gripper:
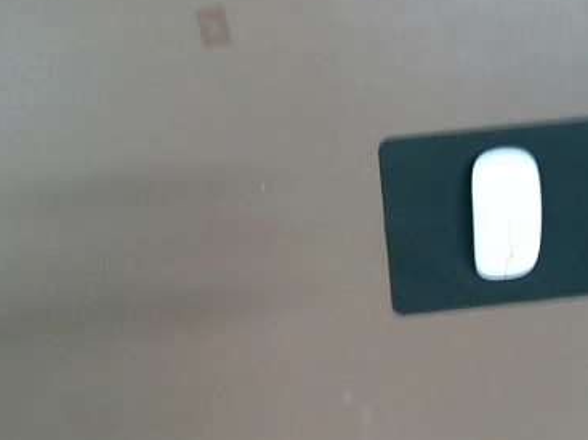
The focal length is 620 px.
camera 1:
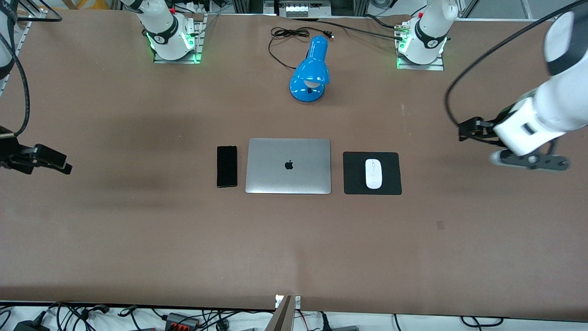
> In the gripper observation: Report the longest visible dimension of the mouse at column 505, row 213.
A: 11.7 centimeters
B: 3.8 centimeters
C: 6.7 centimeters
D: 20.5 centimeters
A
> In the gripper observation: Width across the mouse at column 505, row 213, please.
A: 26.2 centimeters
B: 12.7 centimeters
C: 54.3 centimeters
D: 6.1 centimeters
D
